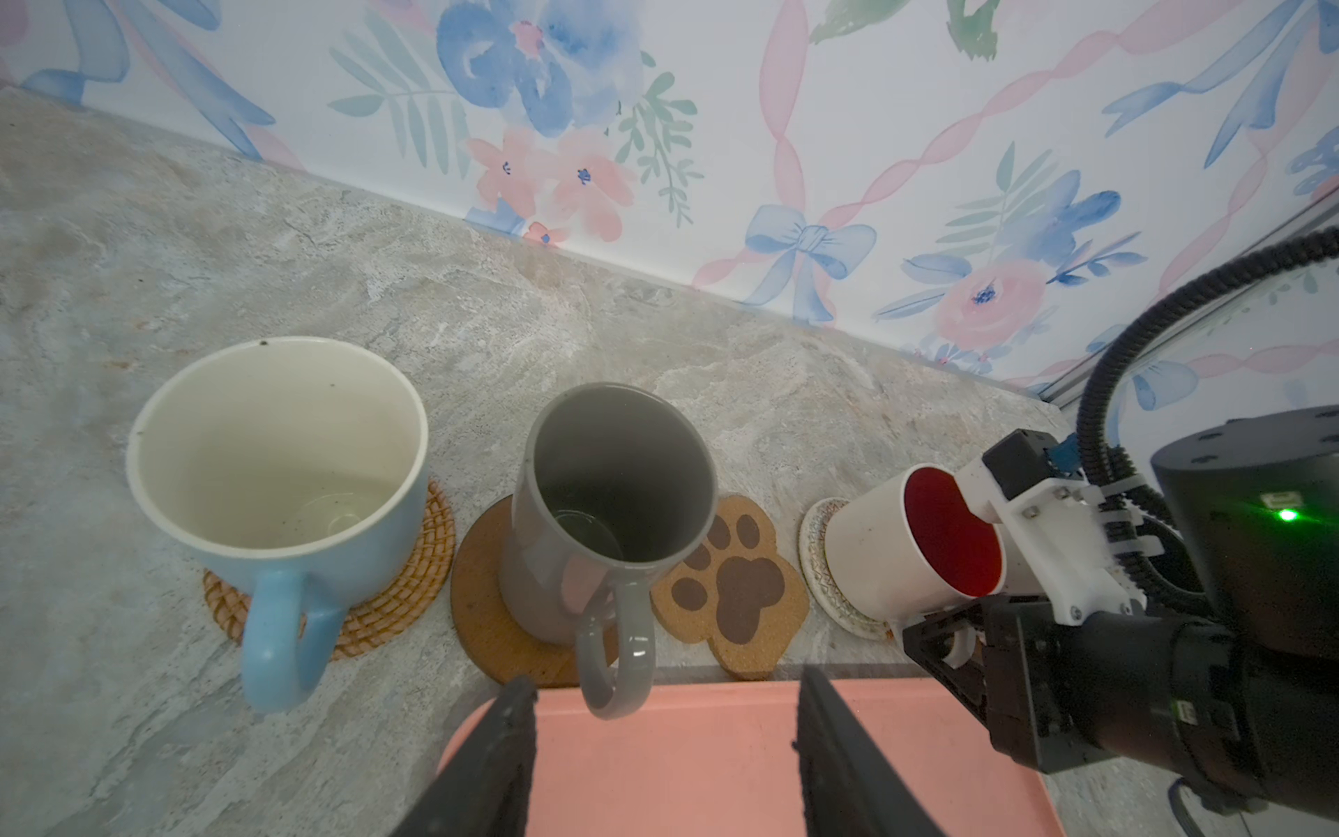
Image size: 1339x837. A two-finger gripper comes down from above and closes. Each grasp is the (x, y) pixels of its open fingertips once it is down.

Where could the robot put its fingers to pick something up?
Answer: [[173, 579], [441, 453]]

